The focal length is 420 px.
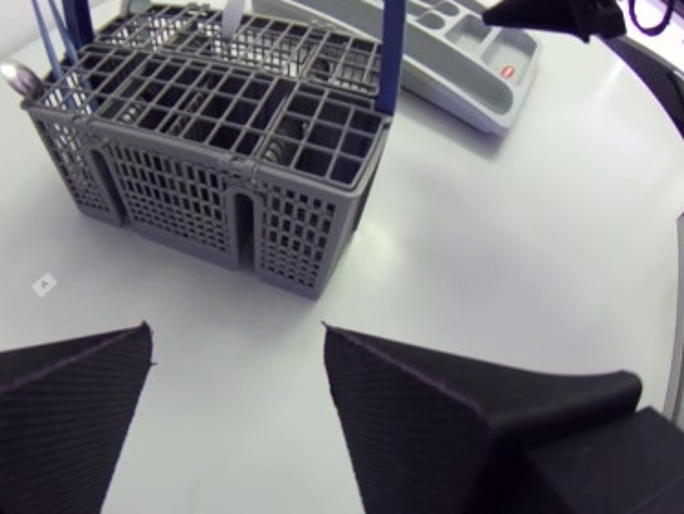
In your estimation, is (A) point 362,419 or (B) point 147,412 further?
(B) point 147,412

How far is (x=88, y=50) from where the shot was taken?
216 mm

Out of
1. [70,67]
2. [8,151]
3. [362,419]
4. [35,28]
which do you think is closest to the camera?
[362,419]

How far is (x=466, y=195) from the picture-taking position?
1.204ft

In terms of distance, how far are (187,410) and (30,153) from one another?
0.971 ft

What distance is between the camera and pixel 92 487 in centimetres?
6.7

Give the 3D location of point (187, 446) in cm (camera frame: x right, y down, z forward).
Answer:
(-8.8, 11.9, 22.4)

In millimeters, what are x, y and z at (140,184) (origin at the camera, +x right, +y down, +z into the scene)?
(-123, -44, 231)

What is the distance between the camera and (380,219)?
1.100 ft

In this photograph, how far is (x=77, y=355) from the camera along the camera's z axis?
2.56 inches

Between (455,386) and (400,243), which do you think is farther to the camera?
(400,243)

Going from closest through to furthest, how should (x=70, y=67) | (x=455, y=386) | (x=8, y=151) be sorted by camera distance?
(x=455, y=386) → (x=70, y=67) → (x=8, y=151)

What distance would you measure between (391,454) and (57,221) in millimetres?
326

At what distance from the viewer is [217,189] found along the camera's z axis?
216 millimetres

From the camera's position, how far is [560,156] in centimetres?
42.9

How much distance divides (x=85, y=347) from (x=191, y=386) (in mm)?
190

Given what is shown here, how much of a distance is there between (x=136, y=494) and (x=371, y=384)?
0.685 ft

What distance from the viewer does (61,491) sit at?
54 millimetres

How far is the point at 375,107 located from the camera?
220 millimetres

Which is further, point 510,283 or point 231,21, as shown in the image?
point 510,283

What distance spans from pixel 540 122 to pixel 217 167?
0.423 meters

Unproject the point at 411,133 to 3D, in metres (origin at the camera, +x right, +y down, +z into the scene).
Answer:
(0.073, -0.120, 0.397)

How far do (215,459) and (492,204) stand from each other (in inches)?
12.09
